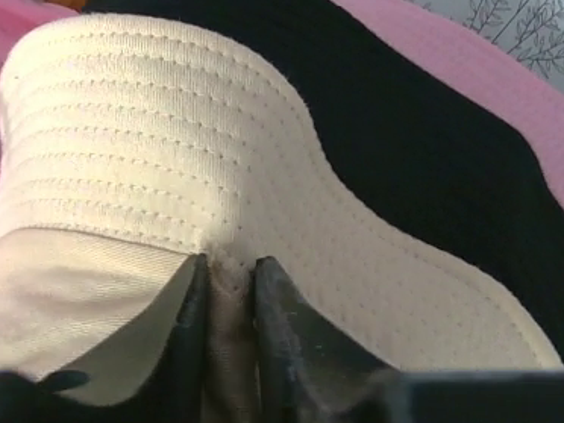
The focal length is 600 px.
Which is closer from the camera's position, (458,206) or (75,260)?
(75,260)

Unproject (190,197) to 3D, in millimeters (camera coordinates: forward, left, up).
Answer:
(142, 22, 3)

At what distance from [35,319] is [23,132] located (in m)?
0.050

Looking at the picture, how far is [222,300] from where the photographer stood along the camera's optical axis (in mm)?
135

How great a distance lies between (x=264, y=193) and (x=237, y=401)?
4.9 centimetres

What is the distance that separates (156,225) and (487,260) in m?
0.099

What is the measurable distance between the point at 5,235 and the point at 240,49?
7.8 centimetres

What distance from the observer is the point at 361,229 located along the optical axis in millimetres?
158

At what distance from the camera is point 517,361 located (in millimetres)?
169

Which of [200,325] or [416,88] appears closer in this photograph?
[200,325]

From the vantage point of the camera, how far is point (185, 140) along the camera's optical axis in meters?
0.142

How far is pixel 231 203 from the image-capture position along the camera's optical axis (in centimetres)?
14.3

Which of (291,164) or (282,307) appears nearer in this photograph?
(282,307)

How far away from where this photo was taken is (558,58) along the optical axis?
11.03 inches

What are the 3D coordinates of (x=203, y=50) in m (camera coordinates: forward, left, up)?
(0.143, 0.019, 0.039)

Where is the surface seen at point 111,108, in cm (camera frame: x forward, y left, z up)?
(14.3, 4.2, 2.6)

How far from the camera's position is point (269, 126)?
0.148 meters

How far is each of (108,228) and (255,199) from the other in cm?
3.7

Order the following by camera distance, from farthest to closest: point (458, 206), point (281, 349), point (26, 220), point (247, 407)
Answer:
point (458, 206) > point (26, 220) > point (247, 407) > point (281, 349)

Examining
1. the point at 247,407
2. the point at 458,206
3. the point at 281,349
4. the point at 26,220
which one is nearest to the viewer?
the point at 281,349

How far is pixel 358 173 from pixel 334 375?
10.3 cm

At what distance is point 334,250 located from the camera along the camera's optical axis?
154 millimetres

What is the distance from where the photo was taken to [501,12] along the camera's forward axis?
0.294 metres
